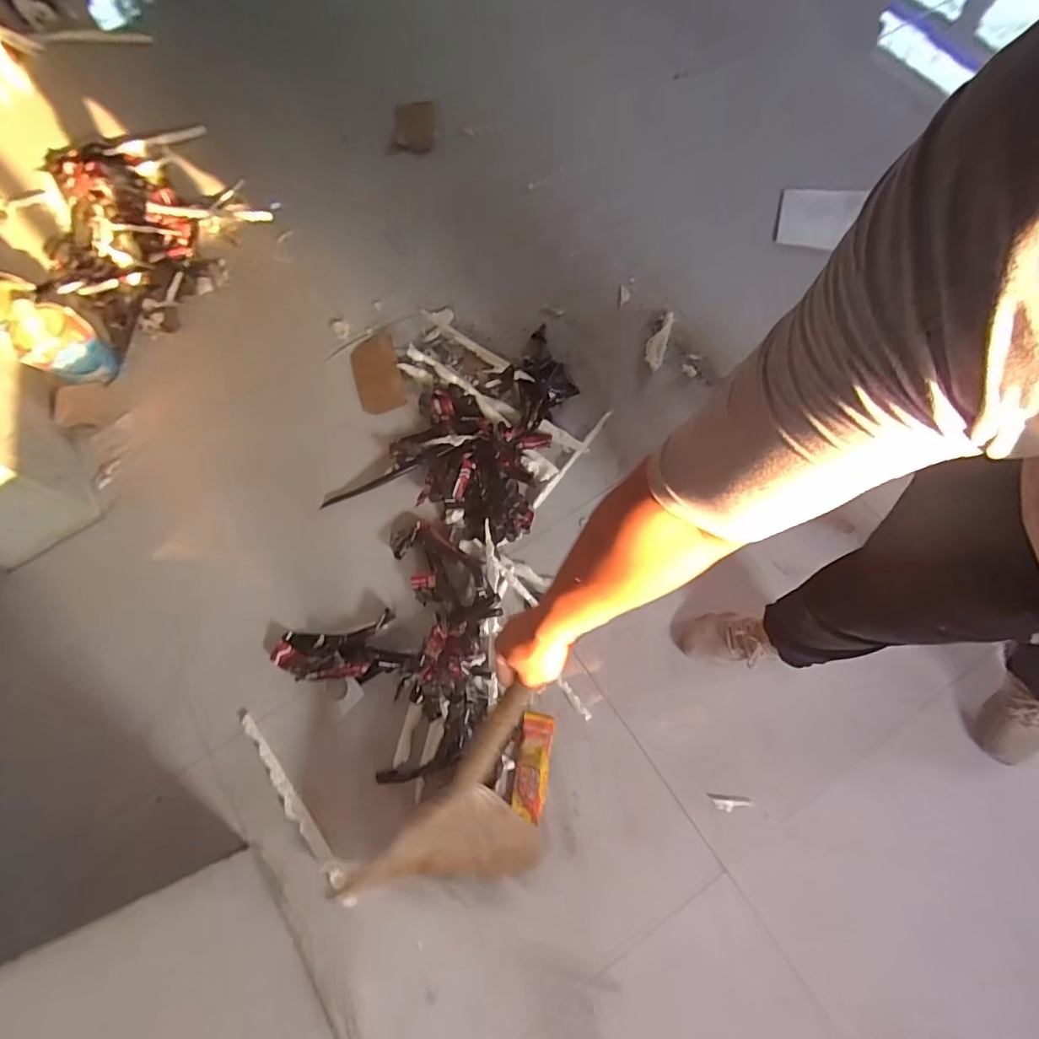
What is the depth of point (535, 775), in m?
1.16
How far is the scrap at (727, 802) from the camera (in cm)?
115.1
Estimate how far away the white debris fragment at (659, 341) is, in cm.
154.3
